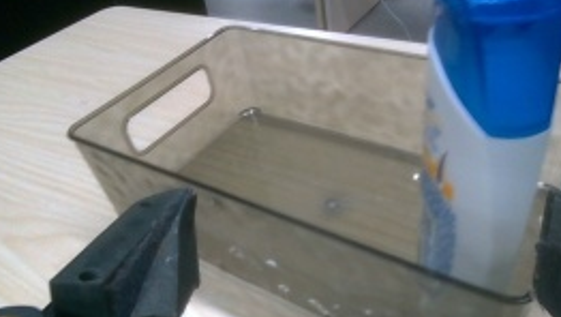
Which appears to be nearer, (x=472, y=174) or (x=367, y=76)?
(x=472, y=174)

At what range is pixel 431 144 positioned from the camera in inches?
6.45

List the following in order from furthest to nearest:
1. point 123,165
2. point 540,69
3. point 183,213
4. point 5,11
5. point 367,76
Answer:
1. point 5,11
2. point 367,76
3. point 123,165
4. point 540,69
5. point 183,213

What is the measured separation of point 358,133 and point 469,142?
8.81 inches

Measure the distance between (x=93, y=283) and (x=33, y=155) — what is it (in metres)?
0.399

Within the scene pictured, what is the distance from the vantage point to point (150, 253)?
3.09 inches

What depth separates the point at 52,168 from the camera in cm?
39.7

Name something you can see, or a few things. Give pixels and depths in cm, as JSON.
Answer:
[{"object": "bin", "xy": [298, 247], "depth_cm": 20.6}, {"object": "bottle", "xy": [493, 129], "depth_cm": 12.8}]

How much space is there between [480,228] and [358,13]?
1.850 metres

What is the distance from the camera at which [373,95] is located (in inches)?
13.24

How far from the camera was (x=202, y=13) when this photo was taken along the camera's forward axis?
1556 millimetres

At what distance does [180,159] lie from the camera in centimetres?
36.3

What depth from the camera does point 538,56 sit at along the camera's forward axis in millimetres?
120

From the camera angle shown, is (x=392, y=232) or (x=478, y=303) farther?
(x=392, y=232)

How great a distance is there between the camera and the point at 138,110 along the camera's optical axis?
0.321 metres

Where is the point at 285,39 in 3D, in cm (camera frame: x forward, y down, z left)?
(34.8, -8.7, -0.5)

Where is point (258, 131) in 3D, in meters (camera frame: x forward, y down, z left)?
(0.387, -0.022, 0.017)

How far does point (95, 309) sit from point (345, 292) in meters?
0.160
